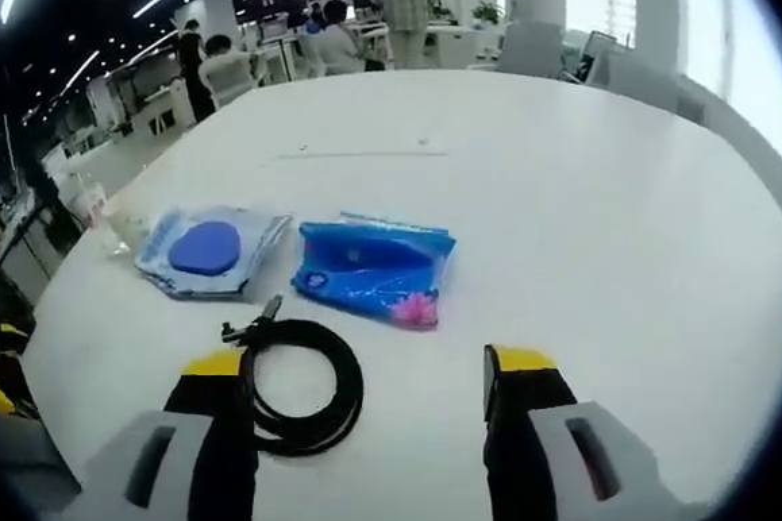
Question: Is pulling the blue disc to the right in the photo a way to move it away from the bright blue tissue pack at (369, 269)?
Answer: no

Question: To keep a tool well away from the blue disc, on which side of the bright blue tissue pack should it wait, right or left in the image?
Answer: right

